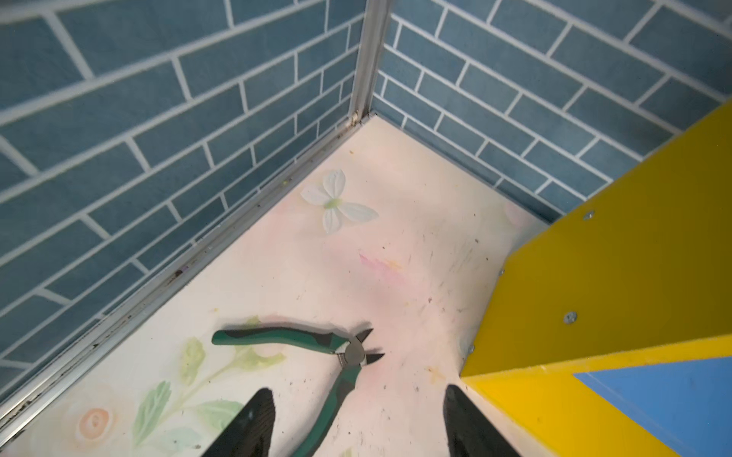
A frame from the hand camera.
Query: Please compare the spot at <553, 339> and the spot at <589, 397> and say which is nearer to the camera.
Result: spot at <553, 339>
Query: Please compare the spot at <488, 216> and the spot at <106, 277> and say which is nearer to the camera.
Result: spot at <106, 277>
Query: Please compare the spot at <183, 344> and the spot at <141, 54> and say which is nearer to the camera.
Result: spot at <141, 54>
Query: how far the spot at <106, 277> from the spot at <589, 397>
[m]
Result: 0.573
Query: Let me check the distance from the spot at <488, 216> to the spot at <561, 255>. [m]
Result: 0.179
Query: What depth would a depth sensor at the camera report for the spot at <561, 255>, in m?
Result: 0.267
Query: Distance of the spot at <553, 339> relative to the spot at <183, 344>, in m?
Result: 0.346
